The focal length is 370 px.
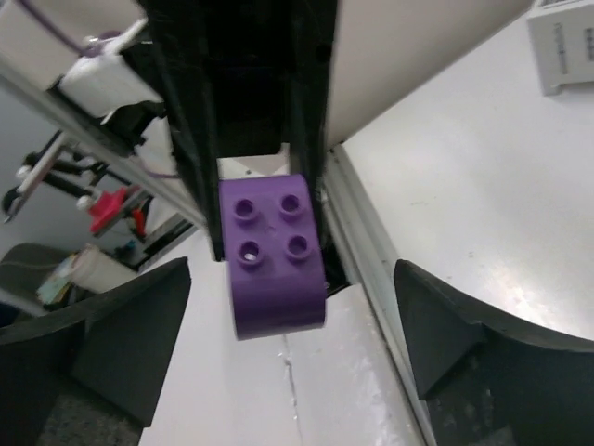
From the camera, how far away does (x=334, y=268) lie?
59.5 centimetres

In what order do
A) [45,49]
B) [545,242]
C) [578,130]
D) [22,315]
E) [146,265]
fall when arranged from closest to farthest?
1. [545,242]
2. [578,130]
3. [45,49]
4. [146,265]
5. [22,315]

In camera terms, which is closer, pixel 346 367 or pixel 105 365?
pixel 105 365

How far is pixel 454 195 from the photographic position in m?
0.53

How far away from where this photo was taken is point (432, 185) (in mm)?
568

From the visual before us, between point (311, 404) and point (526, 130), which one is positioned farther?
point (526, 130)

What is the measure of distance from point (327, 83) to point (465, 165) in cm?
45.8

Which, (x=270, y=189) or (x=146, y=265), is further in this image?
(x=146, y=265)

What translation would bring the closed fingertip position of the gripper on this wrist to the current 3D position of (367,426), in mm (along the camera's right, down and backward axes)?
(78, 219, -270)

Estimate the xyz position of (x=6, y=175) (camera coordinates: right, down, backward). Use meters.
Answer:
(-1.840, -0.279, -2.221)

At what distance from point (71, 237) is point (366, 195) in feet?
8.52

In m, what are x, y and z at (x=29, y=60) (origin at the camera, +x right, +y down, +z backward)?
(-0.462, -0.267, -0.603)

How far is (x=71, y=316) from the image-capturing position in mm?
86

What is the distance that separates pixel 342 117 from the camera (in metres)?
0.80

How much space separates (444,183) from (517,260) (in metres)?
0.17

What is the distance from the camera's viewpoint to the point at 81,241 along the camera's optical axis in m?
2.58

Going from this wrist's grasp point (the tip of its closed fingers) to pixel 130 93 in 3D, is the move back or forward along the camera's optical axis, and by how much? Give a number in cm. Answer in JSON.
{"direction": "forward", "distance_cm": 21.9}

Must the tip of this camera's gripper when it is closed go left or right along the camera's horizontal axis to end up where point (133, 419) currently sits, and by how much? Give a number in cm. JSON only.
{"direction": "left", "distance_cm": 4.3}

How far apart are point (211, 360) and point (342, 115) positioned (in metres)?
0.56

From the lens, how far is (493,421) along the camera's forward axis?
0.238 feet

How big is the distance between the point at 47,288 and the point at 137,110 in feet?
7.87

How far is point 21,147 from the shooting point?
6.972 ft

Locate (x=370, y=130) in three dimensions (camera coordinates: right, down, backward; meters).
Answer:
(0.134, -0.184, -0.746)

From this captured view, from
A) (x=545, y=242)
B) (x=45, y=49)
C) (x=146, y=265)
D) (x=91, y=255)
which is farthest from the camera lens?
(x=146, y=265)

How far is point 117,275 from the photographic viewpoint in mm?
843

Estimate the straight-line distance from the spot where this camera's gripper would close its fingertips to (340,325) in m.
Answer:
0.39

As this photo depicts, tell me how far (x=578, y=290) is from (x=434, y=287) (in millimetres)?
363
